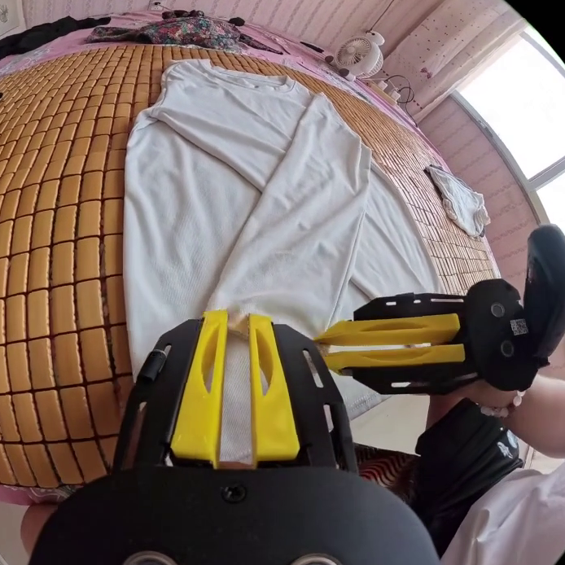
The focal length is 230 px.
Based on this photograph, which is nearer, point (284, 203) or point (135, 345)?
point (135, 345)

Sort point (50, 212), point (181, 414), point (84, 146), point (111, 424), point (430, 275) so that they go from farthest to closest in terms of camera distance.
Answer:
point (430, 275) → point (84, 146) → point (50, 212) → point (111, 424) → point (181, 414)

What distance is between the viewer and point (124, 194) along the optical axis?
0.648 ft

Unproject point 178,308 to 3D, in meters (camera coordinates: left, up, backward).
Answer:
(0.091, -0.021, -0.187)

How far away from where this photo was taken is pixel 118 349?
0.489 feet

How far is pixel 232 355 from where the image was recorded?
0.638ft

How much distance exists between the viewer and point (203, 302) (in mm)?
200

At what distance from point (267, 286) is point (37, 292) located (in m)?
0.227

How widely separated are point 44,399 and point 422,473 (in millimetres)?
591

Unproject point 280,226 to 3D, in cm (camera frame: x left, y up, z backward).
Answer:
(0.1, 6.7, -27.3)

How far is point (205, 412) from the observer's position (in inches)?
2.49

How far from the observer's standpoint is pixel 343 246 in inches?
12.34

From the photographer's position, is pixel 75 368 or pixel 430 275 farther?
pixel 430 275

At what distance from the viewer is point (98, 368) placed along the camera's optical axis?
13.5 centimetres

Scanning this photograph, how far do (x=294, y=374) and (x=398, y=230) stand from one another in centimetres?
42.9

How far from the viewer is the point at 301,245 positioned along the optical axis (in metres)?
0.278

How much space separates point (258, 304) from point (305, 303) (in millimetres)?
56

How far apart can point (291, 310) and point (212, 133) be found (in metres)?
0.276

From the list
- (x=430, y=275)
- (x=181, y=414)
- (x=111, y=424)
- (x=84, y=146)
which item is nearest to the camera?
(x=181, y=414)

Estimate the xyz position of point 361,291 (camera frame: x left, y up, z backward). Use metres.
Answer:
(-0.106, -0.011, -0.301)

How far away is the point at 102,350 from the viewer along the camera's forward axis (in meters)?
0.142

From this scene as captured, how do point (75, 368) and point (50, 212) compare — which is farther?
point (50, 212)

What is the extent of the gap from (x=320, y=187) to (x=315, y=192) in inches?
0.78
